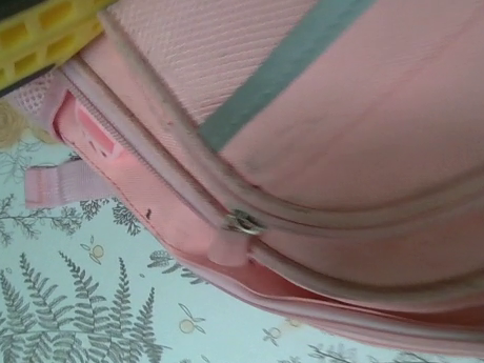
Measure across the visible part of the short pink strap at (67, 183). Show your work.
True size: about 2.5 cm
Endpoints: (64, 163), (71, 202)
Size in pixels = sqrt((71 - 64)^2 + (202 - 163)^2) = 40 px
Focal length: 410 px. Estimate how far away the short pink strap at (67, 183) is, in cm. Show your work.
Depth = focal length * true size / size in pixels = 410 * 2.5 / 40 = 25.6 cm
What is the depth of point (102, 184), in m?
0.251
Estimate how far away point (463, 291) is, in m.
0.115
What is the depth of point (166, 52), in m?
0.115
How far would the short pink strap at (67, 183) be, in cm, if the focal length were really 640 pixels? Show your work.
Depth = focal length * true size / size in pixels = 640 * 2.5 / 40 = 40.0 cm
